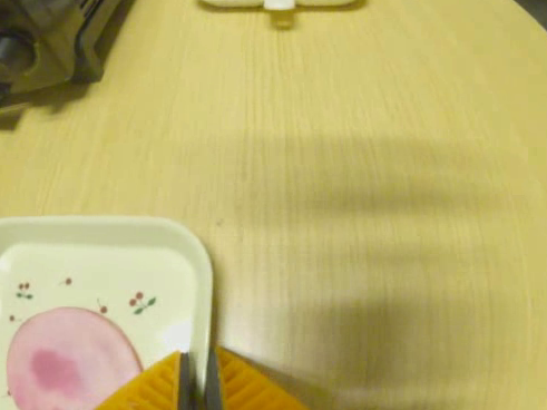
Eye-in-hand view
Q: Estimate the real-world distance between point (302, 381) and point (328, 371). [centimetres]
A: Approximately 1.1 centimetres.
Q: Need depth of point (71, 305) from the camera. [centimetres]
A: Approximately 14.1 centimetres.
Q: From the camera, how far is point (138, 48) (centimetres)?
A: Approximately 23.4 centimetres.
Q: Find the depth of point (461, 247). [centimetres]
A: Approximately 15.4 centimetres.
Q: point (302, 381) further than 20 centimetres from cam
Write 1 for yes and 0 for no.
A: 0
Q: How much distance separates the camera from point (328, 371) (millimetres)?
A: Approximately 130 millimetres.
